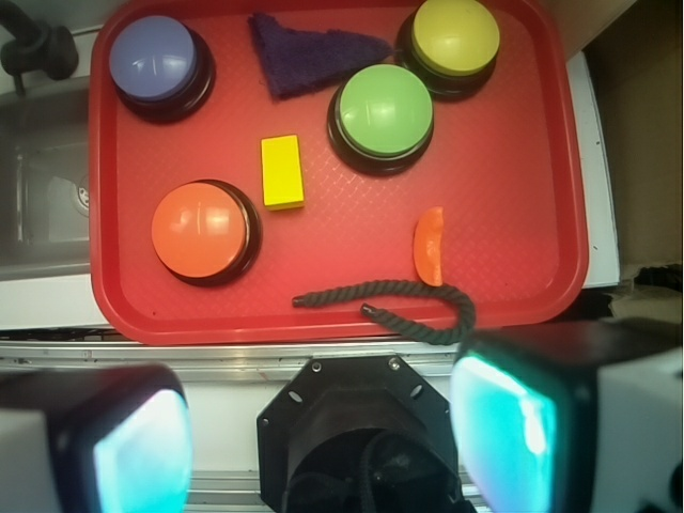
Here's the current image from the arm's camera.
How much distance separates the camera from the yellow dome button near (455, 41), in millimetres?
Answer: 257 mm
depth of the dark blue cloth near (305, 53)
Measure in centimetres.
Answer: 27.7 cm
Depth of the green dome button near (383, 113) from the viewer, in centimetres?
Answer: 25.3 cm
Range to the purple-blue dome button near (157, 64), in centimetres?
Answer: 26.1 cm
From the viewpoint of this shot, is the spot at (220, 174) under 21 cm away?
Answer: No
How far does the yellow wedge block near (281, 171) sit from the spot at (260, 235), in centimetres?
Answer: 5.3 cm
